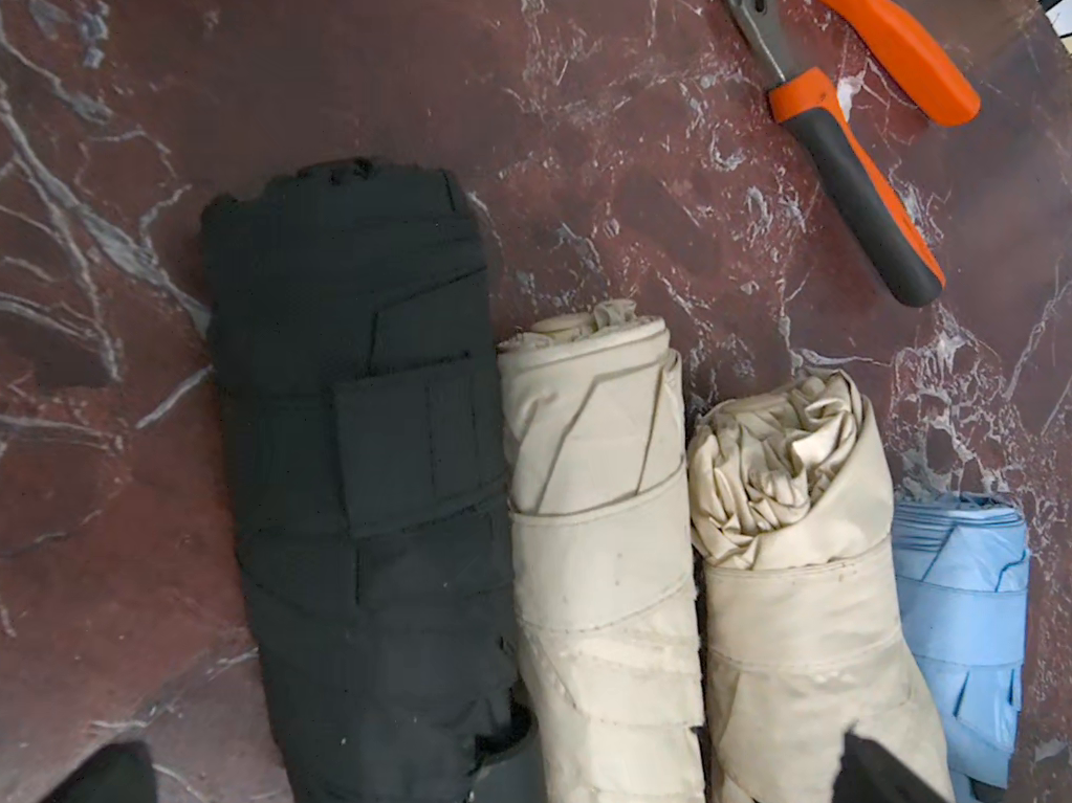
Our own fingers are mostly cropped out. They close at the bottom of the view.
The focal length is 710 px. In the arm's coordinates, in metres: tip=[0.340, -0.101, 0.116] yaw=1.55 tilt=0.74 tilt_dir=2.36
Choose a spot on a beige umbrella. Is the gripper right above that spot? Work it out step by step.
Beige umbrella: at (595, 367)
Going straight down, the gripper lands at: (328, 639)
Error right in the image ≈ 0.061 m
Error up in the image ≈ 0.054 m
Image right, in the arm's axes = (cos(yaw), sin(yaw)) = (cos(1.55), sin(1.55)) = (0.021, 1.000)
Image up, in the arm's axes = (-sin(yaw), cos(yaw)) = (-1.000, 0.021)
Move = error right × image right + error up × image up = 0.061 × (0.021, 1.000) + 0.054 × (-1.000, 0.021) = (-0.053, 0.062) m
Goal = tip + move = (0.340, -0.101) + (-0.053, 0.062) = (0.287, -0.039) m
Length of the move = √((-0.053)² + 0.062²) = 0.082 m
Lined up (within 0.02 m)? 0.082 ≥ 0.02, so no
